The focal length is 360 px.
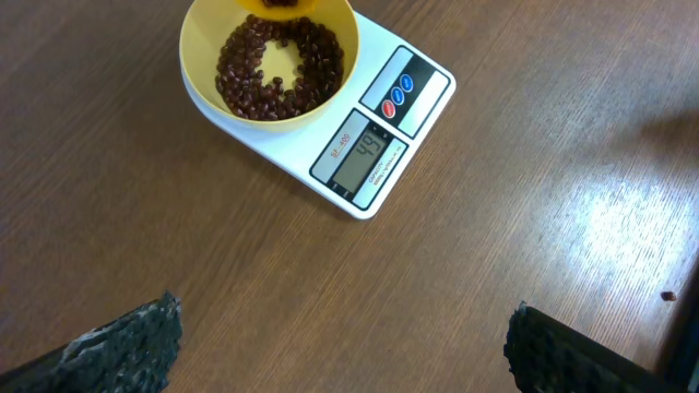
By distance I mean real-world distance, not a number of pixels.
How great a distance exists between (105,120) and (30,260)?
0.128m

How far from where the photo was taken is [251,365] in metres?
0.269

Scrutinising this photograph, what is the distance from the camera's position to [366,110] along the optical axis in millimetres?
294

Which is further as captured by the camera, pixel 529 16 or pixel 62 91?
pixel 529 16

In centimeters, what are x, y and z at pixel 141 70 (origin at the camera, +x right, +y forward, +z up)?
(-19.1, 32.0, 11.6)

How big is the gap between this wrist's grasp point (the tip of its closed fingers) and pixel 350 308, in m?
0.193

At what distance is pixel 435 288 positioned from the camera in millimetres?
285

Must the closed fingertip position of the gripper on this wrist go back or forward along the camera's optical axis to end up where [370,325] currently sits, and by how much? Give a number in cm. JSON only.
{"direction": "forward", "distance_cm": 18.3}

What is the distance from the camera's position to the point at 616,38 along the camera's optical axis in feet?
1.123

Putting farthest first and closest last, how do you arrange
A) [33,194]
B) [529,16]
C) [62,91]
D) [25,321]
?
1. [529,16]
2. [62,91]
3. [33,194]
4. [25,321]

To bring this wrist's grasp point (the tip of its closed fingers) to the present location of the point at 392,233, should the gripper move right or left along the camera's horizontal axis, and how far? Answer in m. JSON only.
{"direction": "right", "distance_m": 0.036}

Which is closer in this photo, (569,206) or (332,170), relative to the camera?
(332,170)

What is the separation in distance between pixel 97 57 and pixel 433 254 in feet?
1.145

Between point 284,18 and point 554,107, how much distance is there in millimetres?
250

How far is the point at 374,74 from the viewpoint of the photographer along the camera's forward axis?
0.985 ft

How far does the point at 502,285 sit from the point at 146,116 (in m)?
0.337

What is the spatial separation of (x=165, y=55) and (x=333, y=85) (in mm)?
173

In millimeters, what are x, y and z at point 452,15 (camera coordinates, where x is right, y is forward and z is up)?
(99, 342, 177)

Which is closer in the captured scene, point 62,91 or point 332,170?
point 332,170

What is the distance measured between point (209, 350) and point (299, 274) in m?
0.089

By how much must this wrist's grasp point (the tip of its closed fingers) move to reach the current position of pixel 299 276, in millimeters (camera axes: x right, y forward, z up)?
(-40, 189, -30)

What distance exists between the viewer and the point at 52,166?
0.298 m

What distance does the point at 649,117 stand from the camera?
32.5 cm

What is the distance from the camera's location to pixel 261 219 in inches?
11.55

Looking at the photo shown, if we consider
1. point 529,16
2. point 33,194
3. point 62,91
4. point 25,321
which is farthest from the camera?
point 529,16

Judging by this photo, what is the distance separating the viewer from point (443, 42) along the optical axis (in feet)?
1.101

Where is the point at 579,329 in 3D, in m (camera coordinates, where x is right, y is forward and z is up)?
(0.184, 0.282, -0.106)
